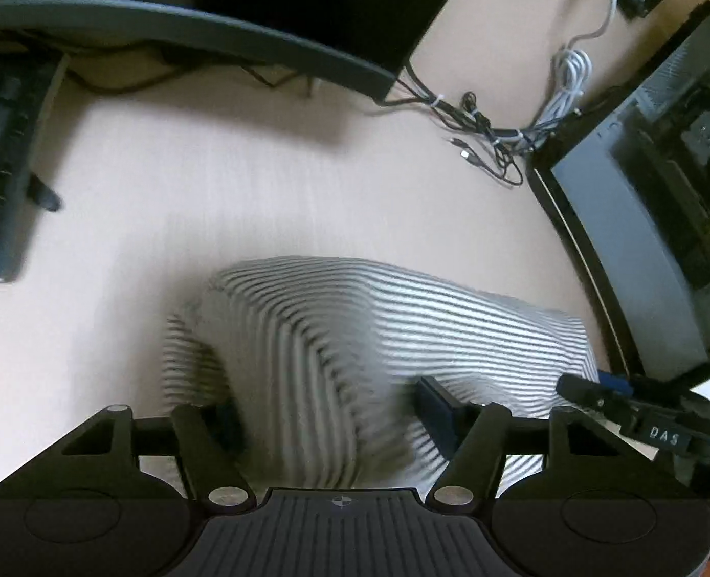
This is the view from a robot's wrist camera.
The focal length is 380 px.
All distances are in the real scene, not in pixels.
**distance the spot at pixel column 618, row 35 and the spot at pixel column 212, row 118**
530 millimetres

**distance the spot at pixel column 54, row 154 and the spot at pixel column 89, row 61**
114 millimetres

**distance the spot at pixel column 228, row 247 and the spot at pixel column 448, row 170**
264 millimetres

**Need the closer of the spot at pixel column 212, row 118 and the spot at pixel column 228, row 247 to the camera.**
the spot at pixel column 228, row 247

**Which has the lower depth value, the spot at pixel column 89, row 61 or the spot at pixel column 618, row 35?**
the spot at pixel column 89, row 61

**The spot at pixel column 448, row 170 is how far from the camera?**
385 millimetres

